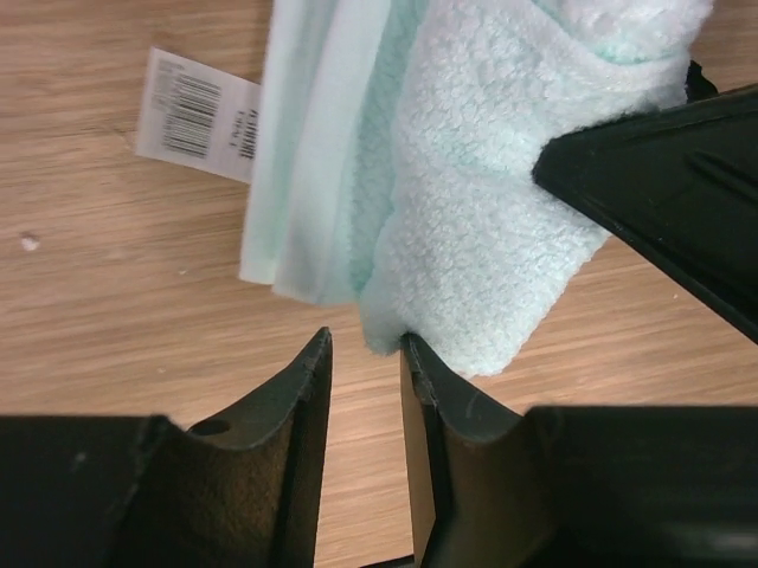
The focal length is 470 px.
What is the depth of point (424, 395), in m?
0.094
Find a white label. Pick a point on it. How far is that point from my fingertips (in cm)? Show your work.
Where the fingertips would meet: pixel (369, 343), depth: about 14.9 cm
White label: pixel (198, 117), depth: about 13.7 cm
Forward = object depth - fingertip depth = 13.7 - 14.9 = -1.2 cm
Right of the fingertips: about -5.1 cm
Down from the fingertips: about -6.8 cm
Distance = sqrt(forward^2 + right^2 + down^2) = sqrt((-1.2)^2 + (-5.1)^2 + (-6.8)^2) = 8.6 cm
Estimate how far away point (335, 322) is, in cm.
18.0
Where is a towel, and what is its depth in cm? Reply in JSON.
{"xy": [435, 231], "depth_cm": 13.6}
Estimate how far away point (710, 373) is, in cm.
24.1
